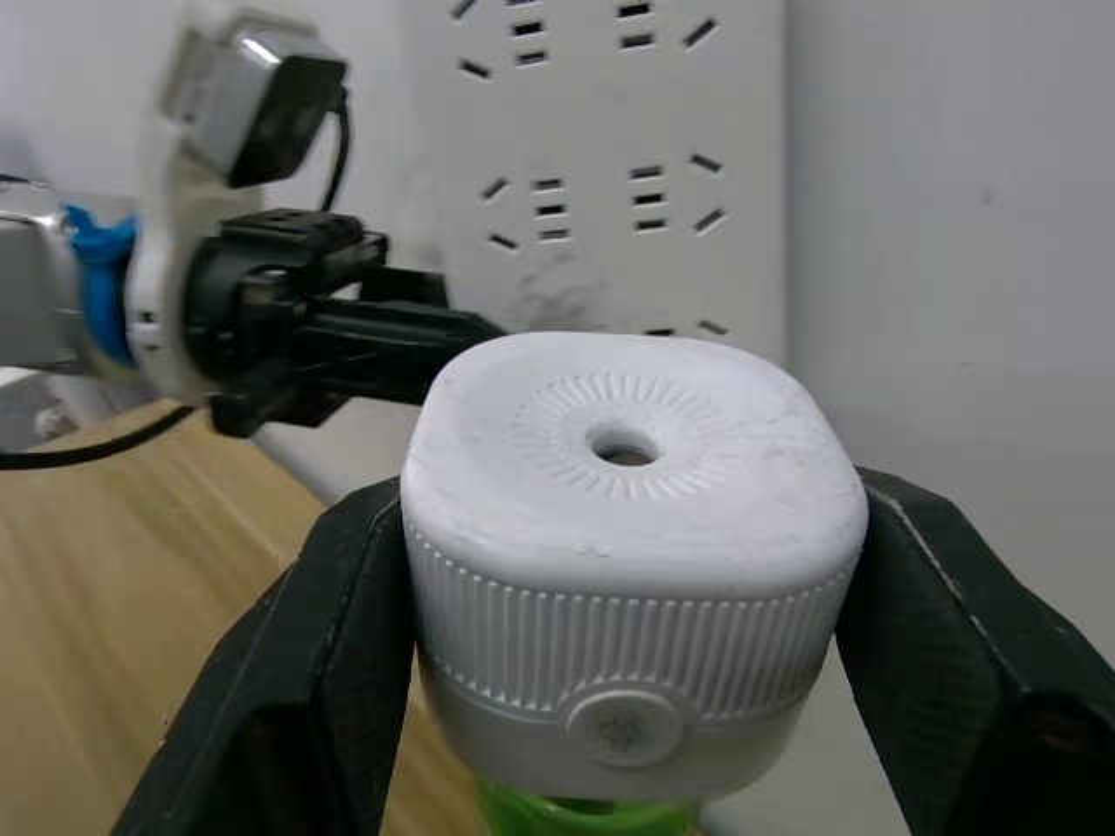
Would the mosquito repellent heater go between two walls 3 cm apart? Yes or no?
No.

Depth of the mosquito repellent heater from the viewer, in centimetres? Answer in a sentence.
The camera is 7.1 cm from the mosquito repellent heater.

